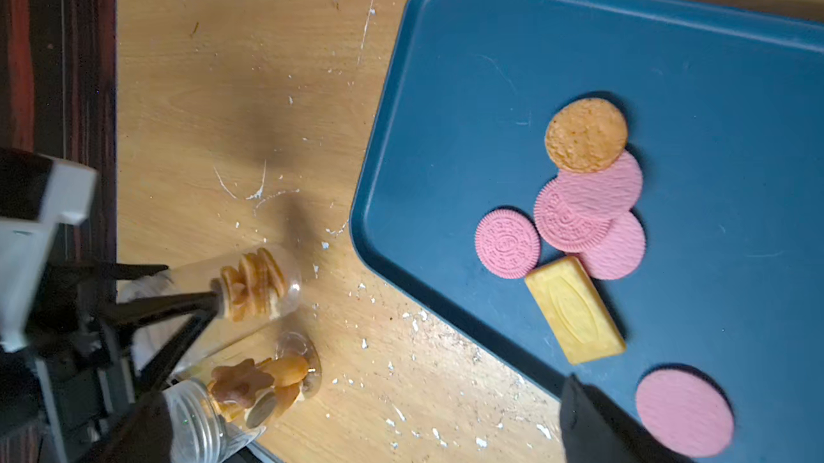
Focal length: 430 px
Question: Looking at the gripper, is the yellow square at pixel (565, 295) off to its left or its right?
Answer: right

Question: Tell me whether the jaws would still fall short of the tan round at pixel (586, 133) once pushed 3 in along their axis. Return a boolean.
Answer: true

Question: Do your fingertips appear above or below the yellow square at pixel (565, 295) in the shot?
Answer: below

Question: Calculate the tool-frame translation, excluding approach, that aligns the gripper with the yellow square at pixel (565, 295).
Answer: 11.9 cm to the right, 8.8 cm down

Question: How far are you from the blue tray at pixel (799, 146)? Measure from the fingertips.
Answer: 23.6 cm

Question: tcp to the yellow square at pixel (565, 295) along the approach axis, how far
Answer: 13.5 cm

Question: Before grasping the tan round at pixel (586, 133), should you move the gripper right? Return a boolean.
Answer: true

